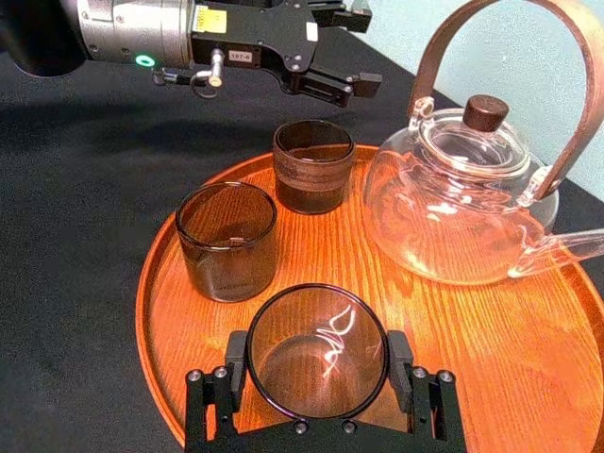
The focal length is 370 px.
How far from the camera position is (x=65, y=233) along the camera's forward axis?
31.0cm

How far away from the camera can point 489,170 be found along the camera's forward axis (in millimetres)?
243

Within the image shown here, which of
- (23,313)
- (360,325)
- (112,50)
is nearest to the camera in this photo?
(360,325)

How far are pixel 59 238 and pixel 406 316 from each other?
0.284 metres

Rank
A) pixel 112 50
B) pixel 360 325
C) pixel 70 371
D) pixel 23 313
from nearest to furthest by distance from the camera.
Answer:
pixel 360 325
pixel 70 371
pixel 23 313
pixel 112 50

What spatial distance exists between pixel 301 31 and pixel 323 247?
0.576 feet

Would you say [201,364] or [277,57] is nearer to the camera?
[201,364]

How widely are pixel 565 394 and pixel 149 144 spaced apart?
1.412ft

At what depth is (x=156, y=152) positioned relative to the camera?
40.2 cm

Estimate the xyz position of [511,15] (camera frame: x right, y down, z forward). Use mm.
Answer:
(244, -255, 432)

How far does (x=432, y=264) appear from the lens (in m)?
0.270

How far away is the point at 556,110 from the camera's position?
0.412 metres

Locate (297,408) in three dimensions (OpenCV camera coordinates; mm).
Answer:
(-3, 88, 185)

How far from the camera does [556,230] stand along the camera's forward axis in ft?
1.137

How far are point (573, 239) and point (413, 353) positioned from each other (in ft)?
0.403

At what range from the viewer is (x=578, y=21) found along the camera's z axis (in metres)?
0.185

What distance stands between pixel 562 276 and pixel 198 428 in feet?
0.976

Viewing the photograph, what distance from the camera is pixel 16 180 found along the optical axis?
14.04 inches

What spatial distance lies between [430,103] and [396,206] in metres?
0.090

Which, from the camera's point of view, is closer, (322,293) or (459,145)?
(322,293)

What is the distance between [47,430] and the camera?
204 mm

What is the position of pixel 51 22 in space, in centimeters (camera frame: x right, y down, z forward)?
(-17.8, -14.8, 25.9)
